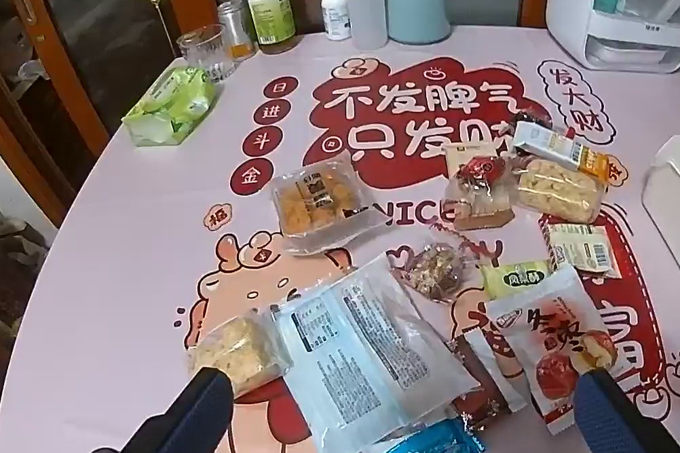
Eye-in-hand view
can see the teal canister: YES.
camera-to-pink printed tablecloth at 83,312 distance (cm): 37
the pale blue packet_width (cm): 12
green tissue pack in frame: YES.
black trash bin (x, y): Black trash bin not found.
